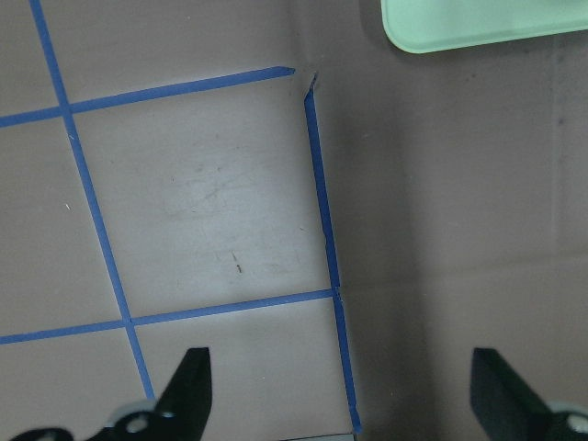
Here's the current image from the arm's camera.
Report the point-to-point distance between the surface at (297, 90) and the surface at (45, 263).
34.3 cm
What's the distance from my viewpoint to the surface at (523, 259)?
48.2 cm
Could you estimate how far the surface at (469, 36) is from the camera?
41.4 cm
